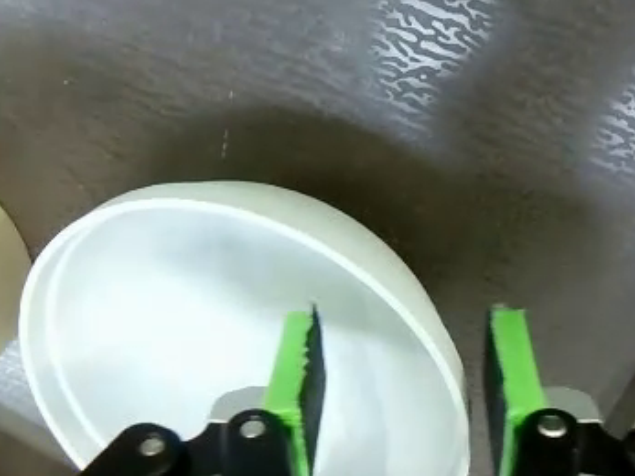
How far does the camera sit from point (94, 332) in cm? around 18 cm
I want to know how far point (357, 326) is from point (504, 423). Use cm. around 5 cm
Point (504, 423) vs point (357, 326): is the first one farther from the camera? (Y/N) N
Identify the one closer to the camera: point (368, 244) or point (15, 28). point (368, 244)
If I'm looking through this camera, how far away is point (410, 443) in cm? around 15 cm
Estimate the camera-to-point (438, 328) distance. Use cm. around 14 cm
